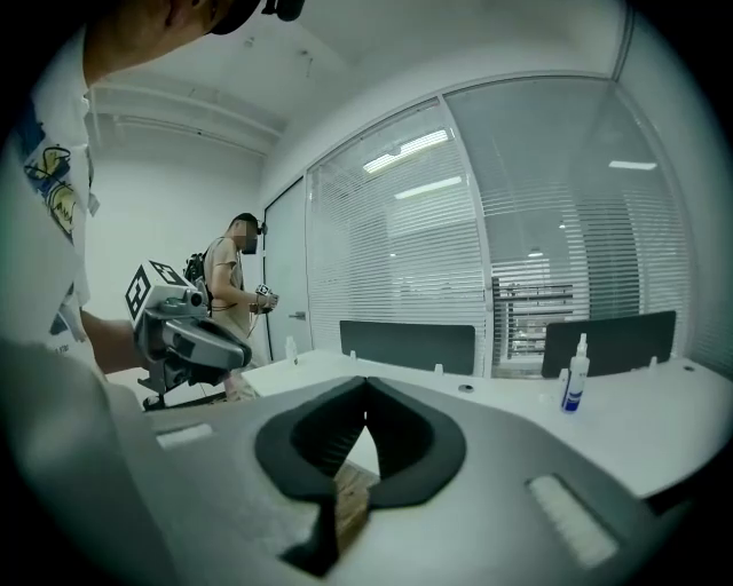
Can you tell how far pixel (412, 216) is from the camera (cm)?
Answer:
85.2 cm.
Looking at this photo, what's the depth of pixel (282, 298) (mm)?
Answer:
1674 mm.
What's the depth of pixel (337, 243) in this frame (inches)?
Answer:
46.1 in.
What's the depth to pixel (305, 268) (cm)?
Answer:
136.6 cm.
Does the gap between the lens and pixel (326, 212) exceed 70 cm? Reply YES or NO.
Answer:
YES.
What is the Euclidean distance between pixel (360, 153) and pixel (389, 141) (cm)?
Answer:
24.2 cm.
